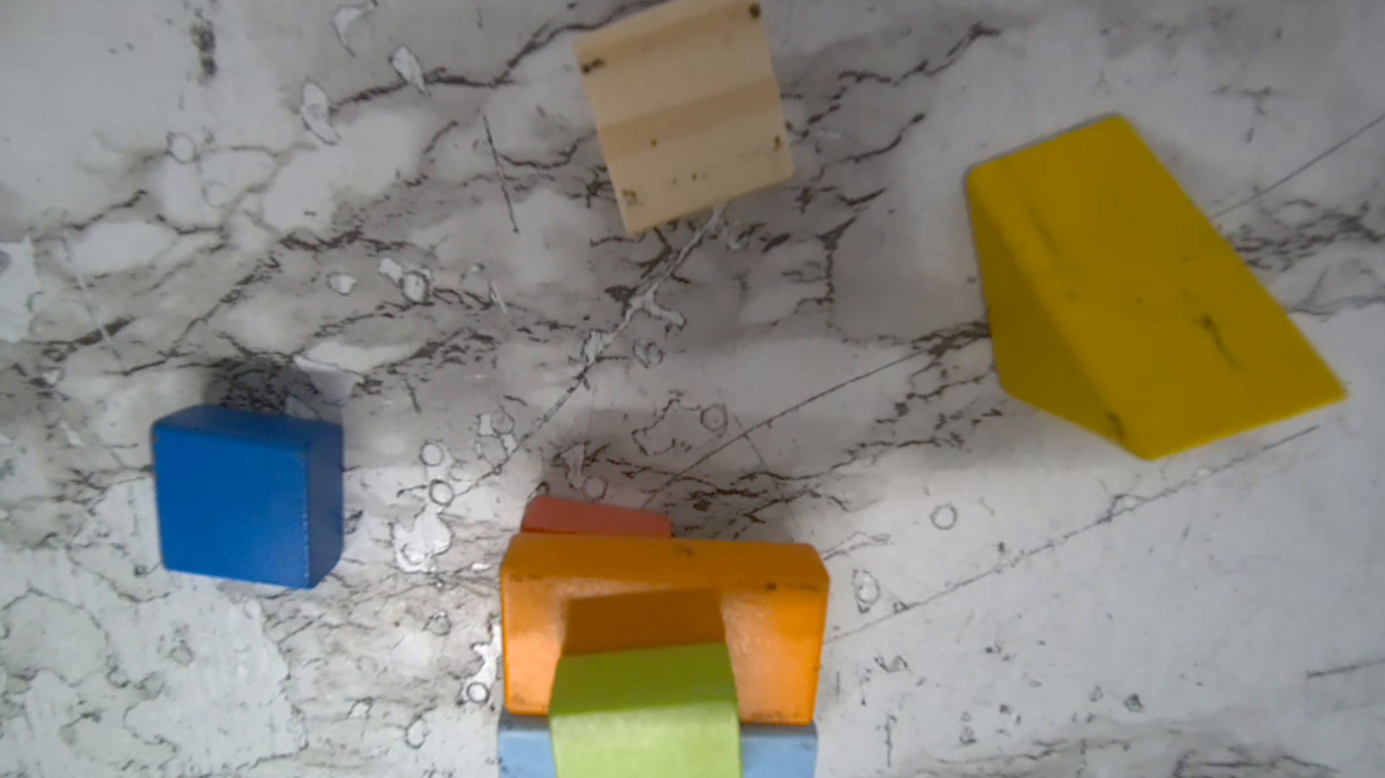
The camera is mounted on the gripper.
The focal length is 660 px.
If y counts upward from the bottom of the image, does max(y of the orange block seen at [775, 618], y of the tan cube seen at [681, 104]) equal the y of the orange block seen at [775, 618]? Answer: No.
Suppose the green cube seen at [646, 761] is moved to where the blue cube seen at [247, 494] now sits. Which way does it go in the image, left or right? Answer: Left.
Name the side of the tan cube seen at [681, 104] where the yellow wedge seen at [1143, 289] is, right or left. Answer: Right.
In pixel coordinates, is x of the yellow wedge seen at [1143, 289] minus x of the green cube seen at [646, 761] positive or negative? Answer: Positive.
